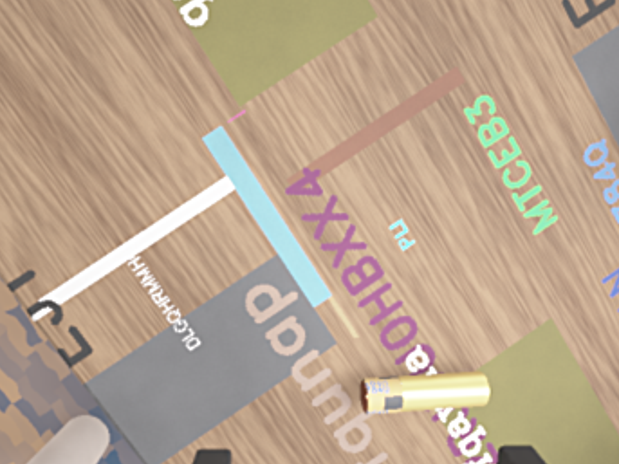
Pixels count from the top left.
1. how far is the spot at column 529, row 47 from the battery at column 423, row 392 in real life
5.7 inches
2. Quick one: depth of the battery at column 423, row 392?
7.7 inches
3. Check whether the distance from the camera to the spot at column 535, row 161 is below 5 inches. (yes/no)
no
